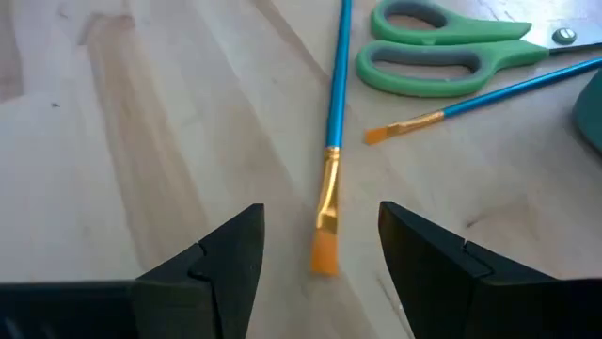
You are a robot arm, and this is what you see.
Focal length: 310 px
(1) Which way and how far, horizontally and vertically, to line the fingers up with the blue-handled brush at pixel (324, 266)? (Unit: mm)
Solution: left by 0, then down by 26
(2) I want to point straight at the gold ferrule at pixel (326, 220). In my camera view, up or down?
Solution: down
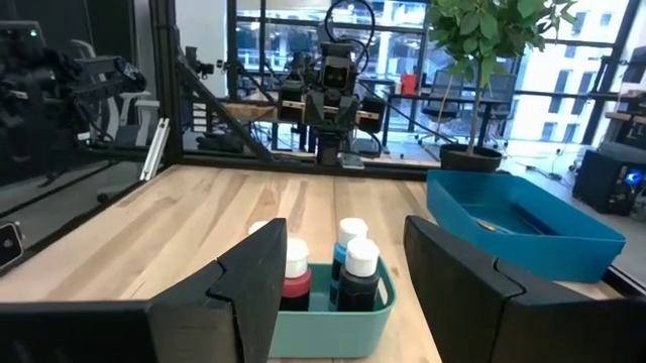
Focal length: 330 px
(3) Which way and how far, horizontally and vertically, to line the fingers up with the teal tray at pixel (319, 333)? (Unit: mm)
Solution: left by 13, then down by 155
